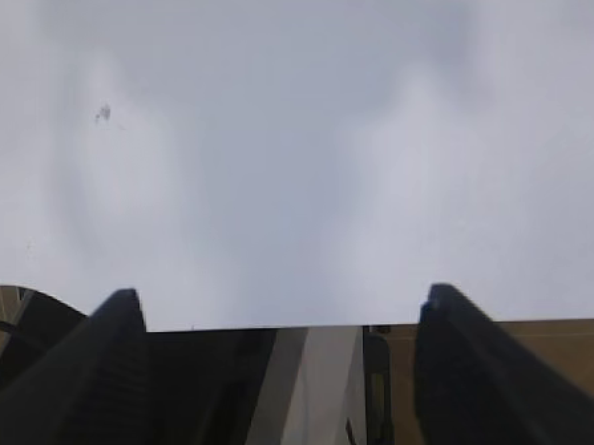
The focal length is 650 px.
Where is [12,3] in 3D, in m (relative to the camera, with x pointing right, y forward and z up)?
(-0.114, 0.255, 0.088)

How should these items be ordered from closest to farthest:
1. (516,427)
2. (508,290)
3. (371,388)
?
(516,427)
(508,290)
(371,388)

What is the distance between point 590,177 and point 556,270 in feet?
0.126

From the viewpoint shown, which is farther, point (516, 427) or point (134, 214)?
point (134, 214)

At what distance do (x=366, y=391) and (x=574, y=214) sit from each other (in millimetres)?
768

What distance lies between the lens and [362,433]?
91.2cm

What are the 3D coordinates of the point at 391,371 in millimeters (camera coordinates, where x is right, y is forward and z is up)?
(160, 1138, -251)

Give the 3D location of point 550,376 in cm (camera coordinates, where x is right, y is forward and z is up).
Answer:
(3.3, 8.8, -2.0)

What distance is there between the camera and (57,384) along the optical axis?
8.6 centimetres

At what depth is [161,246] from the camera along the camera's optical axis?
27.7 centimetres

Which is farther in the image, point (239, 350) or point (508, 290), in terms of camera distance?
point (239, 350)

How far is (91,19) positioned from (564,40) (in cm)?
17.9

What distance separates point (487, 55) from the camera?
0.781 feet

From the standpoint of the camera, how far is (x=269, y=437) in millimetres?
717

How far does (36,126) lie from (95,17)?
0.173ft

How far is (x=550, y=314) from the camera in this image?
264 millimetres

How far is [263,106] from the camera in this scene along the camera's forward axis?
0.254 meters

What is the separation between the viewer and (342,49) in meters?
0.244

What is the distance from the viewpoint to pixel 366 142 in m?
0.253

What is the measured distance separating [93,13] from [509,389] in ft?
0.733

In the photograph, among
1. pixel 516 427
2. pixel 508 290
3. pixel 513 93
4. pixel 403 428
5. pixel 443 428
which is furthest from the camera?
pixel 403 428

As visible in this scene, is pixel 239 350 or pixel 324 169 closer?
pixel 324 169

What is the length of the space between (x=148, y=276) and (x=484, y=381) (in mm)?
212
